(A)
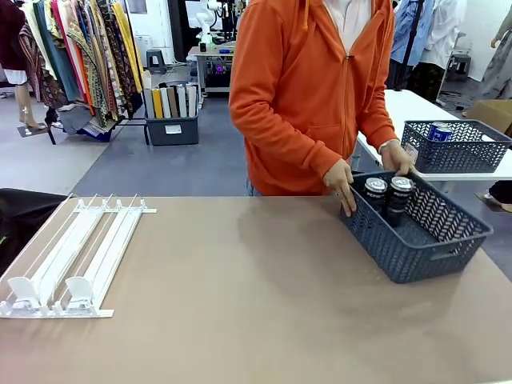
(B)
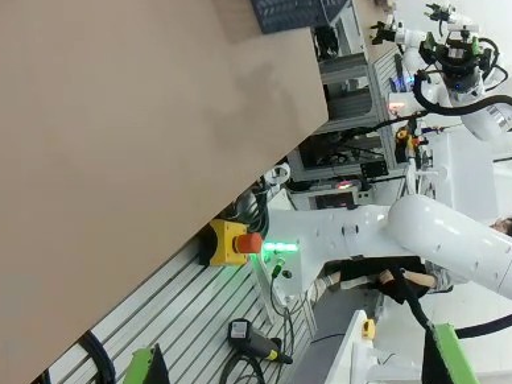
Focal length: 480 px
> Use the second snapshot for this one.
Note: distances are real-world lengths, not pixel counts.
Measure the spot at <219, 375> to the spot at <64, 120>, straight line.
59.2 centimeters
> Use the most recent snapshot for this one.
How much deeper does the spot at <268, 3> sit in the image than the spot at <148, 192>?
26.0 centimeters
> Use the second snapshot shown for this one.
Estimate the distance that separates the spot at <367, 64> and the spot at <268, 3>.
182.8 centimeters
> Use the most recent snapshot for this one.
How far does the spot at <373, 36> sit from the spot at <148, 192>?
231.2 centimeters
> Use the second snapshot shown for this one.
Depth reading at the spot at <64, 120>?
43.1 centimeters
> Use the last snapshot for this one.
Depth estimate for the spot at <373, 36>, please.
252.7 centimeters
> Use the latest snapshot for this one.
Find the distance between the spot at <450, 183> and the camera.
278.0 centimeters
